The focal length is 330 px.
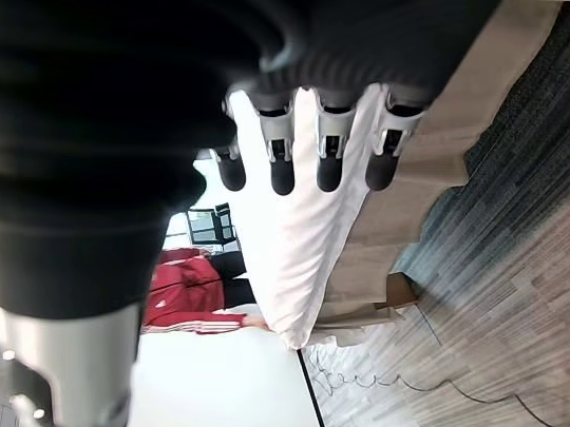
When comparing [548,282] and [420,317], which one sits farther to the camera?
[420,317]

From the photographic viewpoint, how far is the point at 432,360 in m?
1.101

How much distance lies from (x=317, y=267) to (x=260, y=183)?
0.224 m

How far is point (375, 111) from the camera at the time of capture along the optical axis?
0.432 m

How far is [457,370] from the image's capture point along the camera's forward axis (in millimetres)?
1003

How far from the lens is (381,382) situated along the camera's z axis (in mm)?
1429

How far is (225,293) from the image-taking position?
5.120 feet

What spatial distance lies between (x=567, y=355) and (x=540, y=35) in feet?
2.186

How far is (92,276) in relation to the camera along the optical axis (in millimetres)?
68

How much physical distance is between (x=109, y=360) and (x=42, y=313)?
2.1 cm

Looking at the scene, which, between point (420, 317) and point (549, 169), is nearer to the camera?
point (549, 169)

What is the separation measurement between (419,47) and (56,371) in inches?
4.44

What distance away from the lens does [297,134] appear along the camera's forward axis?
485 millimetres

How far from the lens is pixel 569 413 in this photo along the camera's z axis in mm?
708

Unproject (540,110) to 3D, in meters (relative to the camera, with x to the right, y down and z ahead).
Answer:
(0.505, -0.202, 0.692)

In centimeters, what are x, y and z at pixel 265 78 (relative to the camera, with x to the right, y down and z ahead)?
(-0.5, -3.3, 8.5)

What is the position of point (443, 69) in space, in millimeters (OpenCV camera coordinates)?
(40, -36, 89)

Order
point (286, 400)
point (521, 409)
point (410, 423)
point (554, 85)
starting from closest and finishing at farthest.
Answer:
point (554, 85) → point (521, 409) → point (410, 423) → point (286, 400)

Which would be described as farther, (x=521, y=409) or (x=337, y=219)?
(x=521, y=409)

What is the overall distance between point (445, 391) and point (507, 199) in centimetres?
67.4

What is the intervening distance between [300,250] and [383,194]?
184mm

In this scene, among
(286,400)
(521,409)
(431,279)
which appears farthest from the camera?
(286,400)

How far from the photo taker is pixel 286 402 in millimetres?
2418
